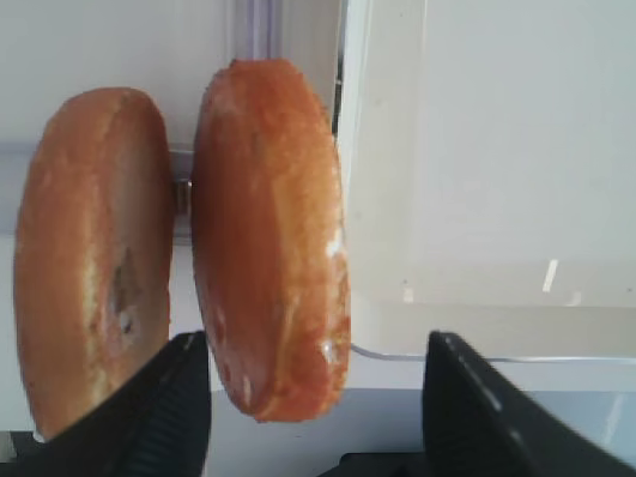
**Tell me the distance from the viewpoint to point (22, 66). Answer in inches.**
8

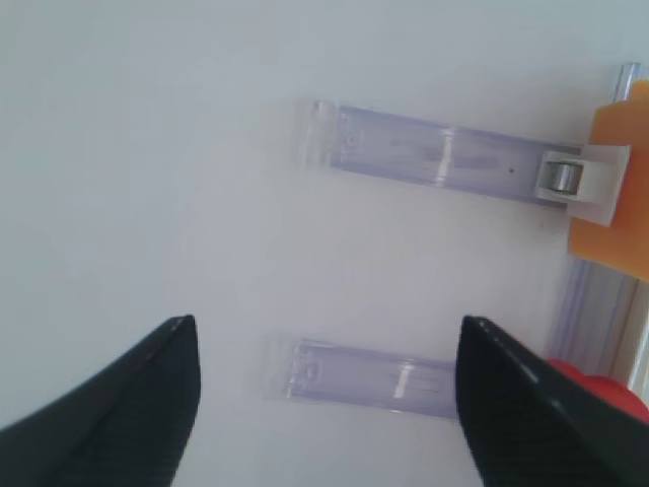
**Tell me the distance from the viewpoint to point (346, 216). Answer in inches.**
11

